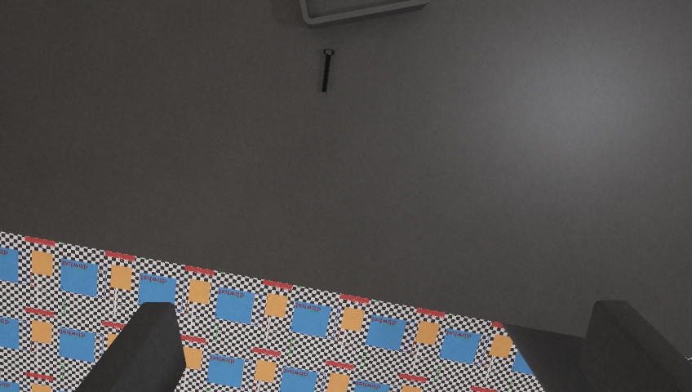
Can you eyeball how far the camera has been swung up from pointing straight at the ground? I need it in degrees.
14°
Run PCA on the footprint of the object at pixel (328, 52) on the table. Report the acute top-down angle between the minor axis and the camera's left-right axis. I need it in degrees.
5°
